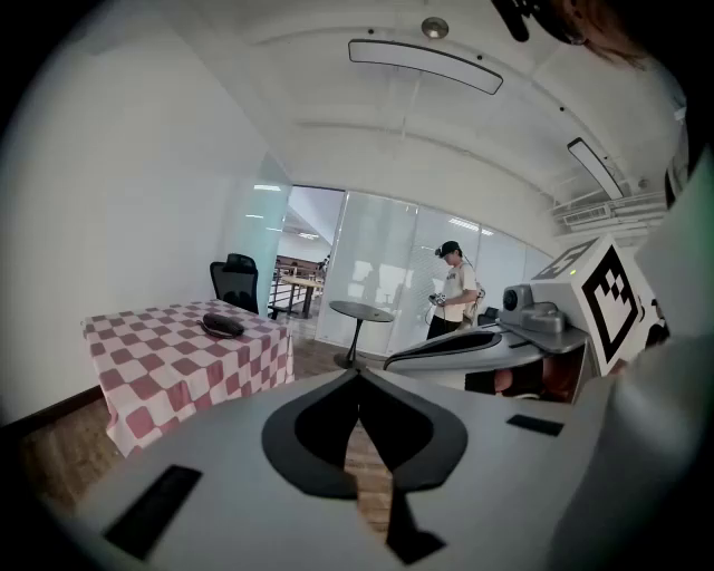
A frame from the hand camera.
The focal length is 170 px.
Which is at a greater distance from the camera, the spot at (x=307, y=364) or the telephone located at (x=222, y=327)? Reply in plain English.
The spot at (x=307, y=364).

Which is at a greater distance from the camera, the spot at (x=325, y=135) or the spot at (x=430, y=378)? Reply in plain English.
The spot at (x=325, y=135).

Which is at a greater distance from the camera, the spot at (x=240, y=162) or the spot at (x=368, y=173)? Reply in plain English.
The spot at (x=368, y=173).

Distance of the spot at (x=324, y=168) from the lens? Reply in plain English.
Maybe 2.31 metres.

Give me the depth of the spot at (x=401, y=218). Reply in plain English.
Roughly 2.38 metres.

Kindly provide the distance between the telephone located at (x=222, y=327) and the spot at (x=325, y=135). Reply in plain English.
Approximately 3.18 metres.

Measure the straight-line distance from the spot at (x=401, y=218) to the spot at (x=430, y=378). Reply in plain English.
2.61 metres or so.

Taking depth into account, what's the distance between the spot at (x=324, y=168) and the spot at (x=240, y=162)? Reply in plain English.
About 1.35 metres apart.

